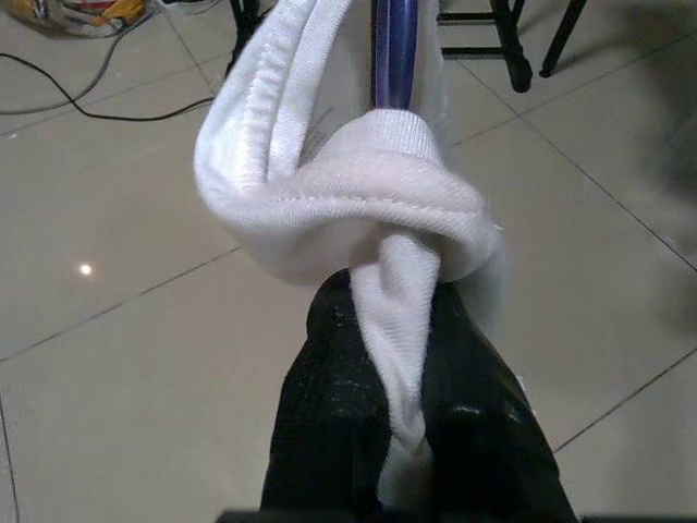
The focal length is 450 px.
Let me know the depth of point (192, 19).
1228mm
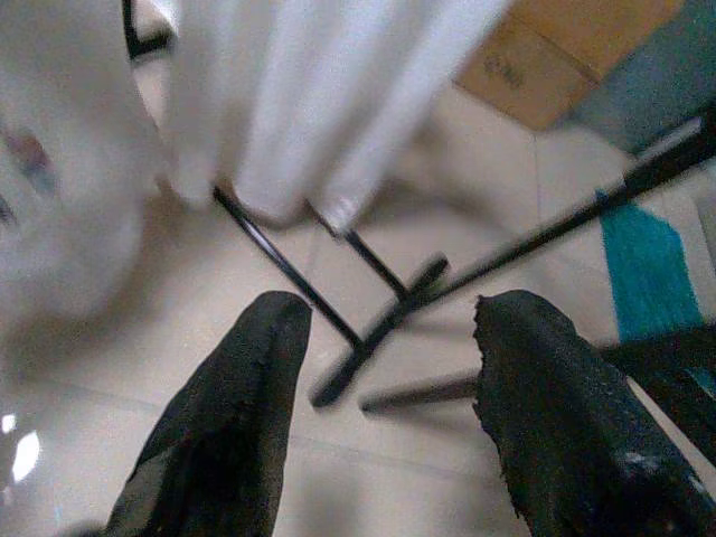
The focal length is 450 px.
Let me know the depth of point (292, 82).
487mm
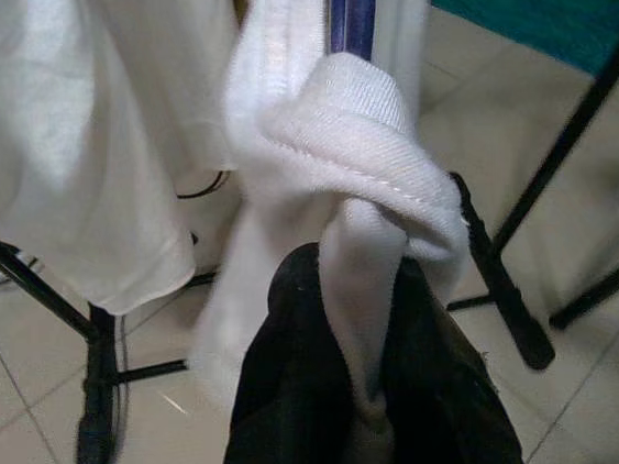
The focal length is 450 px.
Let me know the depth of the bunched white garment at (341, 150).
69mm
